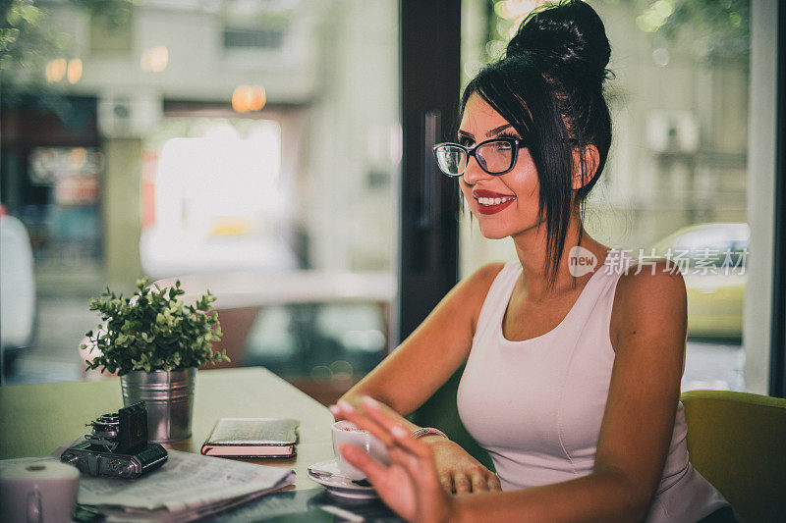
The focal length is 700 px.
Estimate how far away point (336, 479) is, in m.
1.110
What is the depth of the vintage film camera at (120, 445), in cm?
113.6
